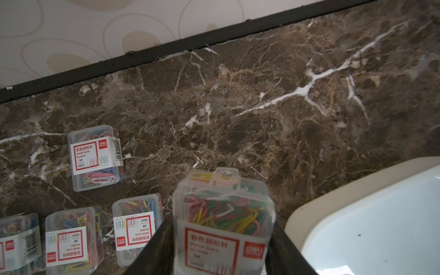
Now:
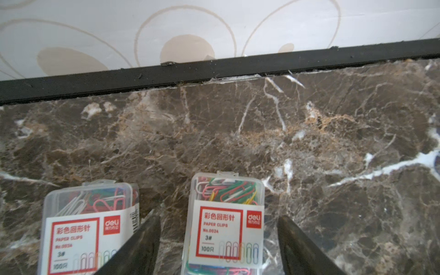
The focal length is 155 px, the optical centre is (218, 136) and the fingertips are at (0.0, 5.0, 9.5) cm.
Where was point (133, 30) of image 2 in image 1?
[99, 35]
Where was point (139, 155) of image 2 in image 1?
[116, 112]
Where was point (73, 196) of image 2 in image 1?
[82, 135]
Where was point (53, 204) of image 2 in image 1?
[72, 139]
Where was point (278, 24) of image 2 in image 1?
[194, 13]
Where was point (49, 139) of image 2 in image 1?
[64, 110]
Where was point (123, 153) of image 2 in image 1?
[106, 112]
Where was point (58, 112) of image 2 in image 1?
[66, 94]
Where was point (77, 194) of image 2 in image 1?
[84, 135]
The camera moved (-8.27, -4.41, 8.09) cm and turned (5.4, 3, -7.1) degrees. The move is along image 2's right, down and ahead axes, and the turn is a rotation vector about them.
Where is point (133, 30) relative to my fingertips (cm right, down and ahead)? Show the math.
Match in image 1: (99, 35)
Lens distortion: small
Without the rotation = (99, 35) rotated by (-5.4, -3, 7.1) degrees = (106, 37)
Parallax in x = 106 - 133 = -27 px
Pixels from centre = 106 - 218 = -112 px
Depth = (focal length * move right - pixels from centre * move ahead) / parallax = (155 * (-8.27) - (-112) * 8.09) / (-27) = (-1281.85 - (-906.08)) / (-27) = -375.77 / (-27) = 13.9 cm
Right of the camera ~ -7.6 cm
Down from the camera ~ -9.0 cm
Offset = (right, down, depth) - fingertips = (-7.6, -9.0, 13.9) - (0.0, 5.0, 9.5) = (-7.6, -14.0, 4.4) cm
Between the fingers? no
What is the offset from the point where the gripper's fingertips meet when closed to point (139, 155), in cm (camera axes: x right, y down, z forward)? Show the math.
Match in image 1: (116, 112)
Lens distortion: small
Without the rotation = (116, 112) rotated by (-5.4, -3, 7.1) degrees = (109, 113)
Parallax in y = 113 - 155 = -42 px
Pixels from centre = 113 - 136 = -23 px
Depth = (focal length * move down - pixels from centre * move ahead) / parallax = (155 * (-4.41) - (-23) * 8.09) / (-42) = (-683.55 - (-186.07)) / (-42) = -497.48 / (-42) = 11.8 cm
Right of the camera ~ -6.0 cm
Down from the camera ~ 1.3 cm
Offset = (right, down, depth) - fingertips = (-6.0, 1.3, 11.8) - (0.0, 5.0, 9.5) = (-6.0, -3.7, 2.3) cm
Between the fingers? no
